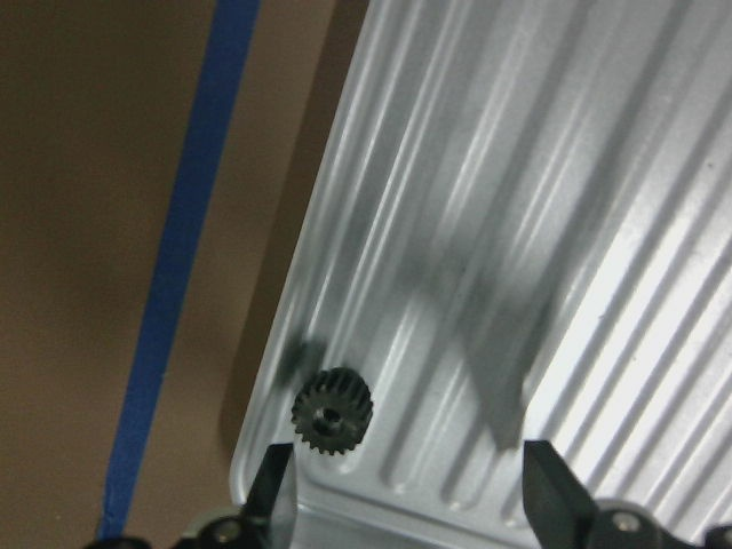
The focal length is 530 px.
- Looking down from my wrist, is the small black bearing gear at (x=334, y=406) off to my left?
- Yes.
